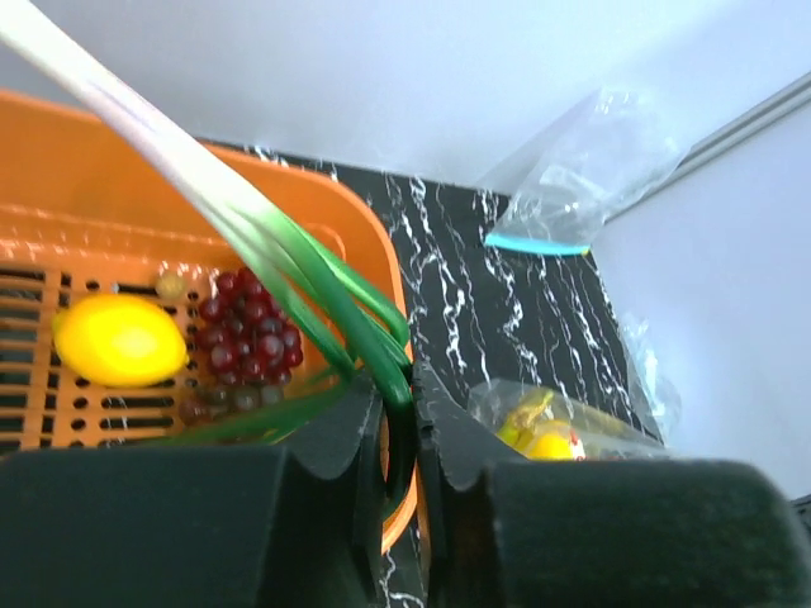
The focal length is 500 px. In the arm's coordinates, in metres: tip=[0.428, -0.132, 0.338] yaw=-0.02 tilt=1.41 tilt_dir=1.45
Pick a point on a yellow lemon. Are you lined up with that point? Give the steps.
Yellow lemon: pixel (117, 338)
Where the gripper would land if lowered straight down: (180, 496)
Error right in the picture ≈ -0.074 m
Error up in the picture ≈ 0.090 m
Picture right, in the arm's axes = (cos(yaw), sin(yaw)) = (cos(-0.02), sin(-0.02)) = (1.000, -0.020)
Picture up, in the arm's axes = (-sin(yaw), cos(yaw)) = (0.020, 1.000)
Move = error right * picture right + error up * picture up = -0.074 * (1.000, -0.020) + 0.090 * (0.020, 1.000) = (-0.072, 0.091) m
New position = tip + move = (0.428, -0.132) + (-0.072, 0.091) = (0.356, -0.041) m
Distance to move = sqrt((-0.072)^2 + 0.091^2) = 0.116 m
Lined up (within 0.02 m)? 0.116 >= 0.02, so no
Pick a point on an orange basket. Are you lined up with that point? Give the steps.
Orange basket: pixel (94, 222)
Where the gripper would land if lowered straight down: (180, 496)
Error right in the picture ≈ -0.114 m
Error up in the picture ≈ 0.184 m
Picture right, in the arm's axes = (cos(yaw), sin(yaw)) = (cos(-0.02), sin(-0.02)) = (1.000, -0.020)
Picture up, in the arm's axes = (-sin(yaw), cos(yaw)) = (0.020, 1.000)
Move = error right * picture right + error up * picture up = -0.114 * (1.000, -0.020) + 0.184 * (0.020, 1.000) = (-0.110, 0.186) m
New position = tip + move = (0.428, -0.132) + (-0.110, 0.186) = (0.318, 0.054) m
Distance to move = sqrt((-0.110)^2 + 0.186^2) = 0.216 m
Lined up (within 0.02 m)? 0.216 >= 0.02, so no
